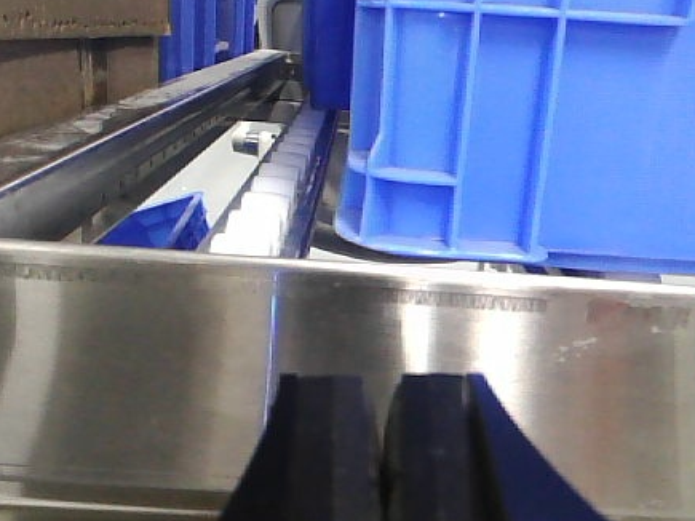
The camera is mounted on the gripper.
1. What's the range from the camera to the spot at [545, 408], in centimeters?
~22.0 cm
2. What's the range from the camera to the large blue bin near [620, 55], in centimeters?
~25.6 cm
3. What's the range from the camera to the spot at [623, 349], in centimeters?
~21.8 cm
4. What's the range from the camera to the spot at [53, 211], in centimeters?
~31.8 cm
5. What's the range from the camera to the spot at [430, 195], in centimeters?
~27.2 cm
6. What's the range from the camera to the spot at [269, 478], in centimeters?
~8.9 cm
